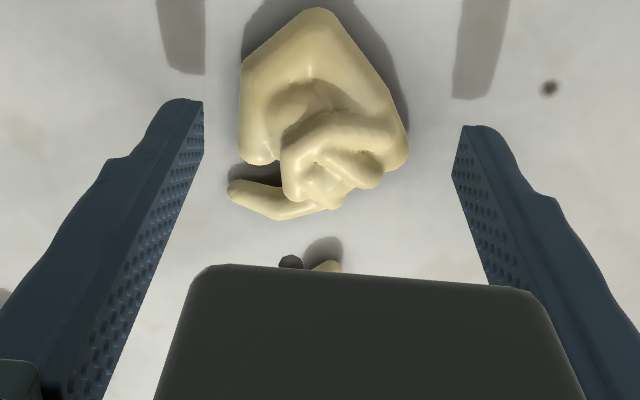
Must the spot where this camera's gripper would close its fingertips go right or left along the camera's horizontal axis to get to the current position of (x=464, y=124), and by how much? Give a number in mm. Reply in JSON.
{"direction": "right", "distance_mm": 41}

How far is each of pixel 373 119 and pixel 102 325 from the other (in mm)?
98

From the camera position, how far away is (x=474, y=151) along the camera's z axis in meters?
0.15

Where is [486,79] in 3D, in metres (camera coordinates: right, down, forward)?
(0.049, -0.036, 0.172)

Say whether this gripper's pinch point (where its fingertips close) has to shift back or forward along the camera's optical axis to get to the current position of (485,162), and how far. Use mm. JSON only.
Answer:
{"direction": "back", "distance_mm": 23}

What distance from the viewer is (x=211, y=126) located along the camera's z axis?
0.18 m

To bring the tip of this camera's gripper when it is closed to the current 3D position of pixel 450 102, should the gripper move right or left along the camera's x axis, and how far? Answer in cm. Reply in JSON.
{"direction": "right", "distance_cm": 3.6}

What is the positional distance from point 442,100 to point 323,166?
0.04m

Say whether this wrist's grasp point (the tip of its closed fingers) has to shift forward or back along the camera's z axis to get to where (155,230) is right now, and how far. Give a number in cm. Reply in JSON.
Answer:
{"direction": "back", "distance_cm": 5.0}

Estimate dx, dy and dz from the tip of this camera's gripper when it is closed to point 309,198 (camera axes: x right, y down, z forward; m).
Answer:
(-0.006, 0.017, 0.014)

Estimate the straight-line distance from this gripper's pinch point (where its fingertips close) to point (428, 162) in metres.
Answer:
0.04

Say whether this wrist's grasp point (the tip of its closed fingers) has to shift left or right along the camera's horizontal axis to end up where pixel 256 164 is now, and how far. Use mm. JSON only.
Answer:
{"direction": "left", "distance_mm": 23}

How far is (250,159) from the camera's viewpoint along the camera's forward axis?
178mm

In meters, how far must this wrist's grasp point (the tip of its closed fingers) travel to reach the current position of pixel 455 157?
0.04

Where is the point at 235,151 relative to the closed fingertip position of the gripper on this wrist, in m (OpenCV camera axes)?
(-0.030, 0.002, 0.018)

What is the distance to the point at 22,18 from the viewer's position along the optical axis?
165 mm

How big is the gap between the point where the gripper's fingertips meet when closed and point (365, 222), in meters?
0.04

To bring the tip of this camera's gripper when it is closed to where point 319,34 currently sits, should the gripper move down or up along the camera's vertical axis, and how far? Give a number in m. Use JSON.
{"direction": "up", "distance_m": 0.026}

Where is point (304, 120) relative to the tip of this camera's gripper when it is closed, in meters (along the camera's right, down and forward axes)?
(-0.008, -0.005, -0.005)

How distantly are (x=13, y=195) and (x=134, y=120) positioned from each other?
5.4cm
